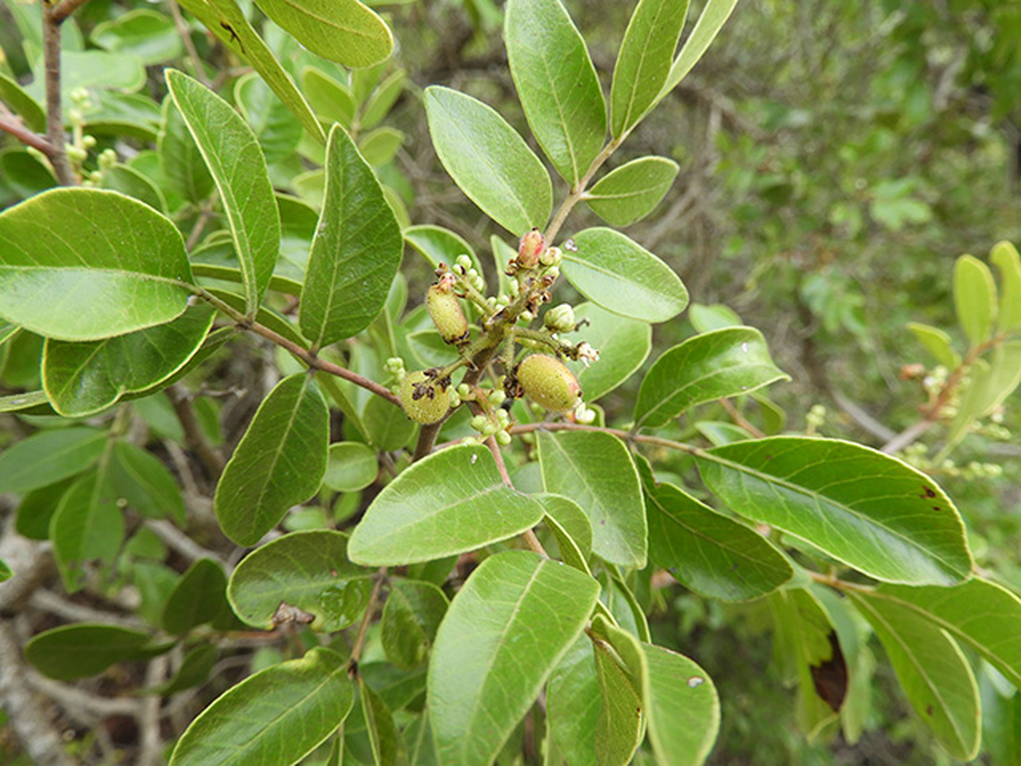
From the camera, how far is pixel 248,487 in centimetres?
about 11.8 centimetres
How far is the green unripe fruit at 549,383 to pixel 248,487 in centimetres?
about 5.3 centimetres
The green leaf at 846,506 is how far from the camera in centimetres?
about 11.7 centimetres
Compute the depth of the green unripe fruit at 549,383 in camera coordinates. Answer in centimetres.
about 10.4 centimetres
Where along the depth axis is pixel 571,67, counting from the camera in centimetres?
about 12.0 centimetres
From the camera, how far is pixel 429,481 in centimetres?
about 9.8 centimetres
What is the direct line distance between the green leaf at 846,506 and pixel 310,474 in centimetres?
about 8.7 centimetres
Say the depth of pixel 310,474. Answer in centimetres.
about 11.8 centimetres
